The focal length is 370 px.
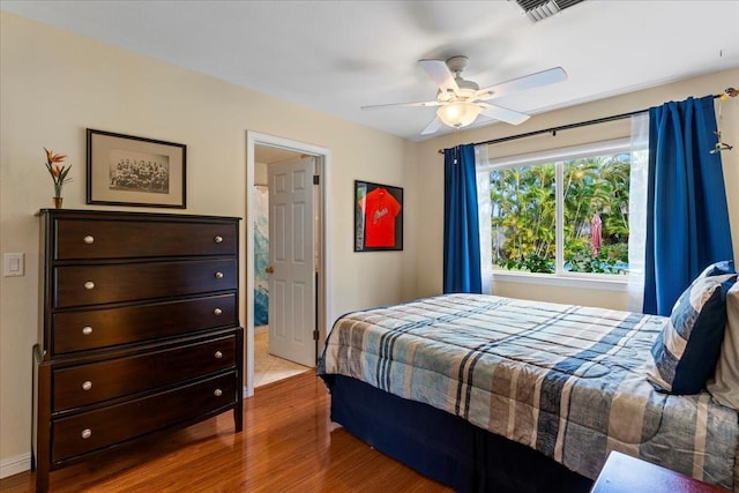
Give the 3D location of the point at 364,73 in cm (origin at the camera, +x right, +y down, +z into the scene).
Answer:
(-4, -127, 269)

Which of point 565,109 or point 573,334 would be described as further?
point 565,109

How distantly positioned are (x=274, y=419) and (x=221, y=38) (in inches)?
99.3

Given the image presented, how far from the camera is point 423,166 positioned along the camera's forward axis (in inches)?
176

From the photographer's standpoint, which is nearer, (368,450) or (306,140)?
(368,450)

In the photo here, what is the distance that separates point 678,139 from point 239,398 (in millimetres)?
3578

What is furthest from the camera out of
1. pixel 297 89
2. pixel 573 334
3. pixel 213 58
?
pixel 297 89

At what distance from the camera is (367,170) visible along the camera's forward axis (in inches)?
158

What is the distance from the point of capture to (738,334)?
3.96 feet

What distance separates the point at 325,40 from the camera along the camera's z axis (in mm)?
2258

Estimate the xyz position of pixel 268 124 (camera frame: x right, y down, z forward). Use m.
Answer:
(-0.86, -1.04, 3.11)

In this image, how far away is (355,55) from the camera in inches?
95.9

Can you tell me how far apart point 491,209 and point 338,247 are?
166 centimetres

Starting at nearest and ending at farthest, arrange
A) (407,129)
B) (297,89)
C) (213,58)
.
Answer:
(213,58)
(297,89)
(407,129)

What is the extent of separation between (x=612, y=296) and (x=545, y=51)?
2081 millimetres

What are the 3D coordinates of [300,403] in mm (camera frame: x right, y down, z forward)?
(-533, 1219, 2844)

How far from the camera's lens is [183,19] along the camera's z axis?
203cm

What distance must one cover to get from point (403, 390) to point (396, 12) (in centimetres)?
202

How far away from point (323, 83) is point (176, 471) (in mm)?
2739

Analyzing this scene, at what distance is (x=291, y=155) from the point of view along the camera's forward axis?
424 centimetres

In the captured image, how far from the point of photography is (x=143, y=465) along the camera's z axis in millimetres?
2021

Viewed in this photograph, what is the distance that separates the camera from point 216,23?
6.81 ft

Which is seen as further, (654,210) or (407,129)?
(407,129)
